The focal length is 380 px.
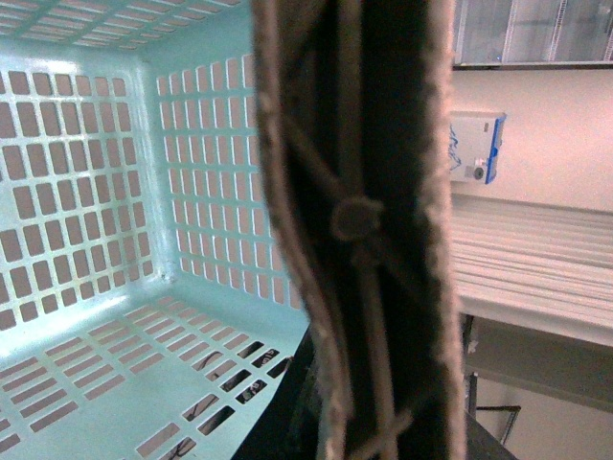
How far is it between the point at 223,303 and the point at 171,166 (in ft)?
0.402

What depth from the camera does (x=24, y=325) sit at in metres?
0.273

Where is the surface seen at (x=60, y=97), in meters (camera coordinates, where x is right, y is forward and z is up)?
(-0.171, 0.264, 0.096)

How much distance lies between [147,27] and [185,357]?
22.4 cm

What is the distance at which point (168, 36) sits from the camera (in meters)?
0.265

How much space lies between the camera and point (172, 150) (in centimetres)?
31.2

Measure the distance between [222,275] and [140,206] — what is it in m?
0.092

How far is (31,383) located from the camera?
0.253 meters

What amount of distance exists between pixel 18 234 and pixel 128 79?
13.8cm

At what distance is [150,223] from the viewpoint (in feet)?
1.094

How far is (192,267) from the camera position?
340mm

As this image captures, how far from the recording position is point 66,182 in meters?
0.277

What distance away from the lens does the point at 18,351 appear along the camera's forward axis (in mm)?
271

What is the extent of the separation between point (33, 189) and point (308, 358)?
0.268 meters

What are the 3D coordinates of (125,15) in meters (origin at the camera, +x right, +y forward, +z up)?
(-0.105, 0.220, 0.127)

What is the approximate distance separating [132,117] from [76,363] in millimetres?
189

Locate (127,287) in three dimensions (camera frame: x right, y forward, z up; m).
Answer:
(-0.154, 0.328, -0.046)

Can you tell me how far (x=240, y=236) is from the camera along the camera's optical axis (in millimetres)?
298
